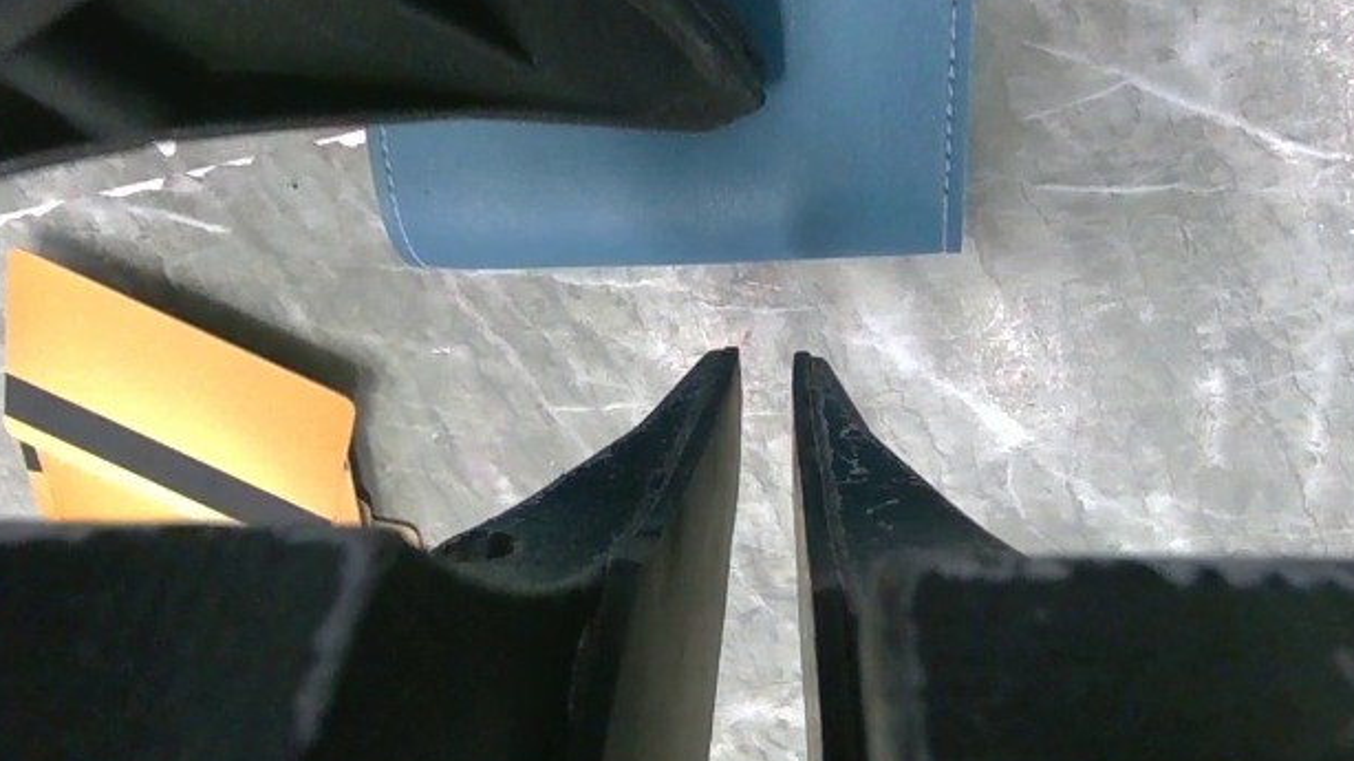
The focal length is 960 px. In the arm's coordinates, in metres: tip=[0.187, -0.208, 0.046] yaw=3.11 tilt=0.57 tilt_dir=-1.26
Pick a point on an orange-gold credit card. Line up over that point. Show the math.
Orange-gold credit card: pixel (173, 433)
Going straight down, the gripper lands at: (815, 286)
Error right in the picture ≈ -0.149 m
Error up in the picture ≈ -0.046 m
Picture right, in the arm's axes = (cos(yaw), sin(yaw)) = (cos(3.11), sin(3.11)) = (-1.000, 0.032)
Picture up, in the arm's axes = (-sin(yaw), cos(yaw)) = (-0.032, -1.000)
Move = error right · picture right + error up · picture up = -0.149 · (-1.000, 0.032) + (-0.046) · (-0.032, -1.000) = (0.150, 0.041) m
Goal = tip + move = (0.187, -0.208) + (0.150, 0.041) = (0.337, -0.167) m
Length of the move = √(0.150² + 0.041²) = 0.156 m
Lined up to begin with (within 0.02 m)? 0.156 ≥ 0.02, so no
